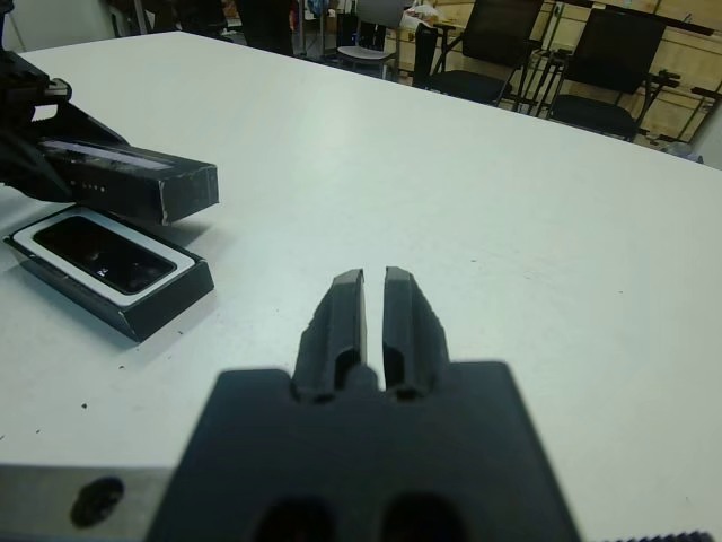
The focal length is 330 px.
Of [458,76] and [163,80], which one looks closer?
[163,80]

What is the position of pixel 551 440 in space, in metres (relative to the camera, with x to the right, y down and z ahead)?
(0.081, 0.069, 0.152)

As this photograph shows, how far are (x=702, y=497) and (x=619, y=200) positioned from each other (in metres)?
0.294

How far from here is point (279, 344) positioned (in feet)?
0.572

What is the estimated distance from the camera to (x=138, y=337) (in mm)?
163

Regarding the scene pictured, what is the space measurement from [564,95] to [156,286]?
271.0cm

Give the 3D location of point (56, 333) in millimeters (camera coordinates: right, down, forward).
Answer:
(-157, 22, 164)

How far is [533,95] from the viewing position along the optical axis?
228.1cm

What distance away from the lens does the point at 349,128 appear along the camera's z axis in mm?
410

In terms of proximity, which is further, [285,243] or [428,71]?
[428,71]

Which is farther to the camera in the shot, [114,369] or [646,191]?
[646,191]

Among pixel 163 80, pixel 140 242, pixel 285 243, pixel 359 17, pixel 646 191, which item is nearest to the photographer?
pixel 140 242

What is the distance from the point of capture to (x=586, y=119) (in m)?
1.909

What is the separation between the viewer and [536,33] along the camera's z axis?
218.5 cm

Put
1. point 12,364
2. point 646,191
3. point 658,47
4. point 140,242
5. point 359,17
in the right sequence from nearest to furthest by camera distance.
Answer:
point 12,364
point 140,242
point 646,191
point 658,47
point 359,17

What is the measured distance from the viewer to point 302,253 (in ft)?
0.755

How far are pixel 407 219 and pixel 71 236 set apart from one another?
21.9 cm

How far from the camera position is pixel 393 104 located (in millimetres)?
501

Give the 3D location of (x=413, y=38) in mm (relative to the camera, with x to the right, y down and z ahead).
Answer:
(302, -1845, 2451)

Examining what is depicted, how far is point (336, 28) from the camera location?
10.345 ft

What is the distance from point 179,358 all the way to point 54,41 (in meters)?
3.203

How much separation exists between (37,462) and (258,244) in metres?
0.154

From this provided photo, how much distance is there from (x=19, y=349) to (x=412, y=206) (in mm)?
265
